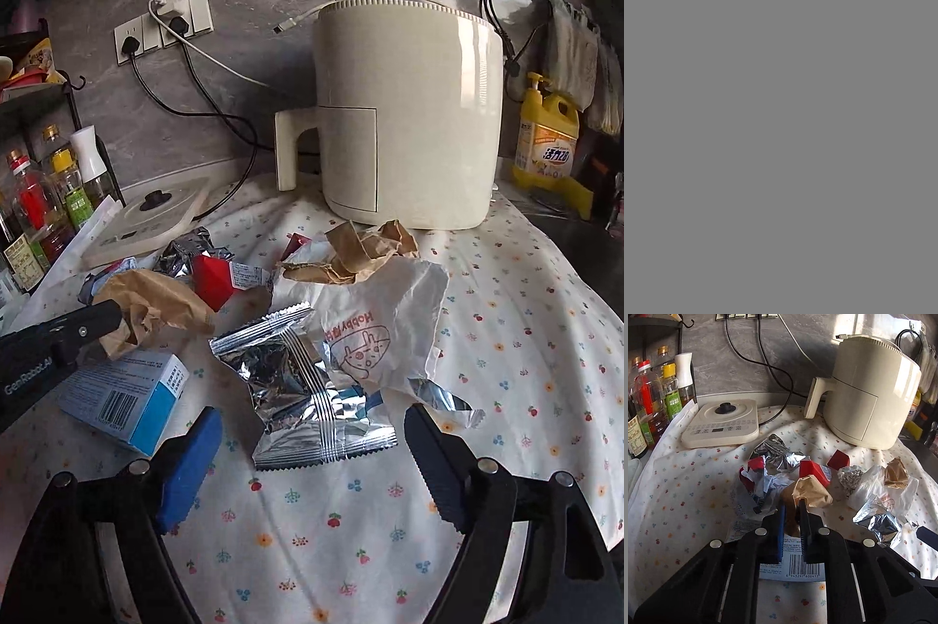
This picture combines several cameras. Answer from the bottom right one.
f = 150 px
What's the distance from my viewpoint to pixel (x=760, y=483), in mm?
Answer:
approximately 134 mm
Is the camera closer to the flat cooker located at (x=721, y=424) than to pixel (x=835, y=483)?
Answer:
no
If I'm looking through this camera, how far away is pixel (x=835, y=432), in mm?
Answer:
approximately 328 mm
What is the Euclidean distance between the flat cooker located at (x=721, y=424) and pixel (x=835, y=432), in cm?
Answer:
approximately 26.3 cm
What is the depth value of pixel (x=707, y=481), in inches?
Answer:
approximately 8.3 in
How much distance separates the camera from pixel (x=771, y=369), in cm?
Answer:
approximately 36.2 cm
